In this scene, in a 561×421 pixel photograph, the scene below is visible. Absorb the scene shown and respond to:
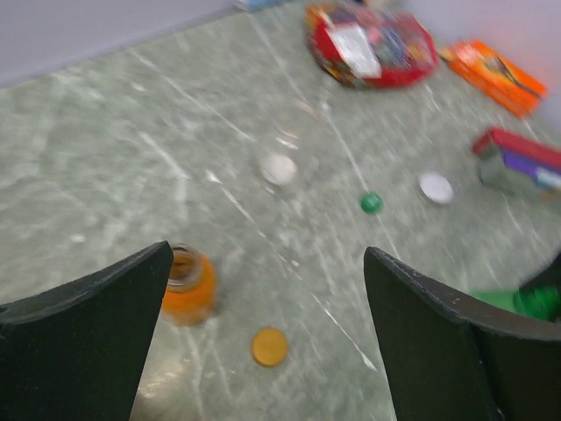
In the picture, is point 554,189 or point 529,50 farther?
point 529,50

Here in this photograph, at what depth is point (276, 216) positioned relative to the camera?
0.457m

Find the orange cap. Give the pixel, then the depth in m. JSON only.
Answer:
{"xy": [269, 346], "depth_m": 0.371}

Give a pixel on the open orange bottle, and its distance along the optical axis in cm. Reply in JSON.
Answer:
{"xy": [187, 287], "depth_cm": 29.7}

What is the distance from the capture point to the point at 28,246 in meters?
0.384

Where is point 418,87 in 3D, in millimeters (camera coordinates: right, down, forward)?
(260, -234, 636)

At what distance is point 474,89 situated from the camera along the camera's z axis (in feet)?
2.170

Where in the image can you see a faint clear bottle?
(279, 167)

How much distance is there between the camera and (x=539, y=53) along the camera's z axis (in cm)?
64.9

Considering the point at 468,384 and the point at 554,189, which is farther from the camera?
the point at 554,189

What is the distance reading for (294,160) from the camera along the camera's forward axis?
19.89 inches

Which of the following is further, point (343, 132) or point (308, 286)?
point (343, 132)

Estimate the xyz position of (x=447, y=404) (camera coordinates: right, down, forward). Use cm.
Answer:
(3.7, 4.2, 7.5)

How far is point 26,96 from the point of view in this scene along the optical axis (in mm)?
478

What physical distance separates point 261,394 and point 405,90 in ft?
1.808

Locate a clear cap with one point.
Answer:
(436, 187)

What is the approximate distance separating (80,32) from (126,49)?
0.219ft

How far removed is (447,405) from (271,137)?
0.474 m

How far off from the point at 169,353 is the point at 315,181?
28.9 centimetres

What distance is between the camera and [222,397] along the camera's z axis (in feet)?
1.143

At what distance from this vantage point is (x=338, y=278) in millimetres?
431
